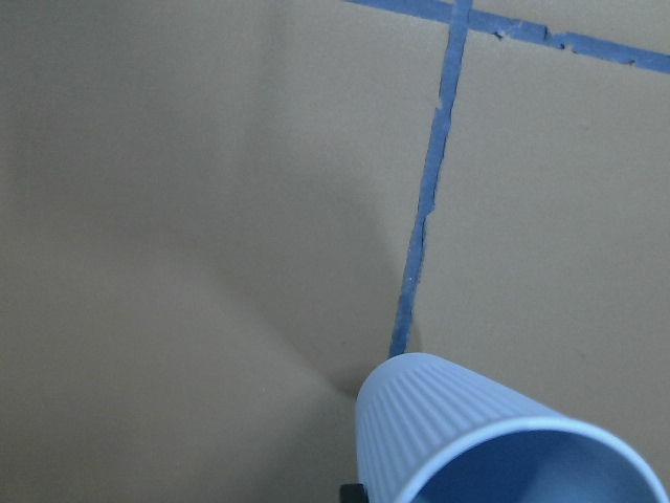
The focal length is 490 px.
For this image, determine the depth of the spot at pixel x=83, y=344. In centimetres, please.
24.8 cm
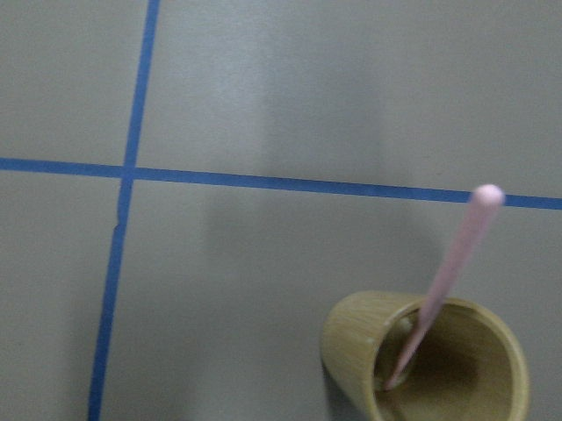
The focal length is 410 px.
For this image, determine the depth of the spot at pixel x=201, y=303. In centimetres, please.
32.3 cm
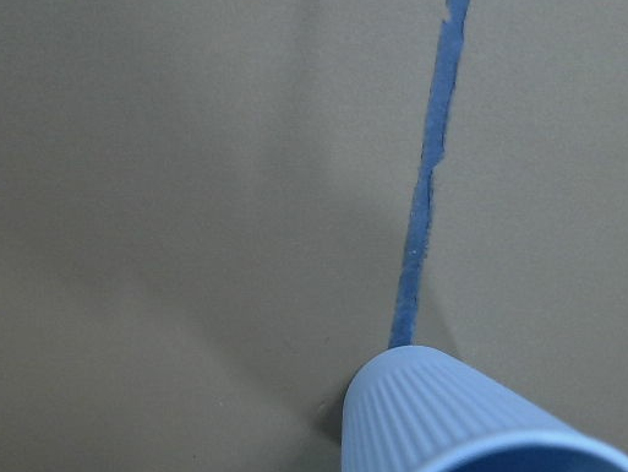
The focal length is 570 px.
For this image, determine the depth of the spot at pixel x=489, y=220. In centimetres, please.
22.9 cm
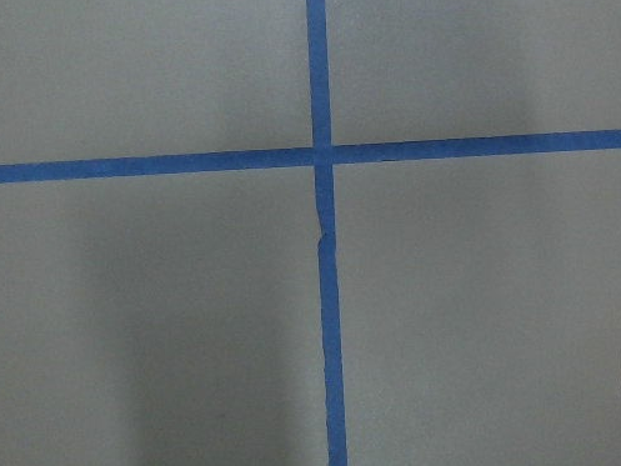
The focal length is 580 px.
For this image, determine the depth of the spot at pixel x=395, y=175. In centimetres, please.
31.0 cm
